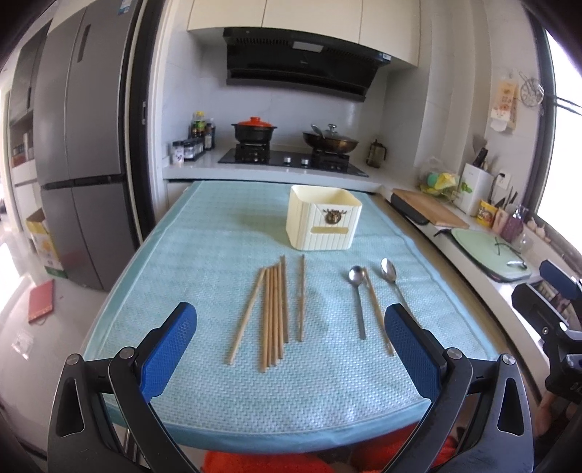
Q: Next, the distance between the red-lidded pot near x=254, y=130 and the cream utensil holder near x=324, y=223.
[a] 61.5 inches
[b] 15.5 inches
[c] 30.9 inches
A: [c] 30.9 inches
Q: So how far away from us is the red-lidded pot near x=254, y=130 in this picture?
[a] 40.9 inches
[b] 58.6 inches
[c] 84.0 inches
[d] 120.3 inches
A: [a] 40.9 inches
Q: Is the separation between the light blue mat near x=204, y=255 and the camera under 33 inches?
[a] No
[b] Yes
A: [b] Yes
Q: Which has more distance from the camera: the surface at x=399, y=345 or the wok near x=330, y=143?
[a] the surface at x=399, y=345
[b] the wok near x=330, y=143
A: [b] the wok near x=330, y=143
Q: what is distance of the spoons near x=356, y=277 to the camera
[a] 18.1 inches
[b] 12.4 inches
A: [a] 18.1 inches
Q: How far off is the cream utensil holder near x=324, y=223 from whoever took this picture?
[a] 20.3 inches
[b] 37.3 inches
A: [a] 20.3 inches
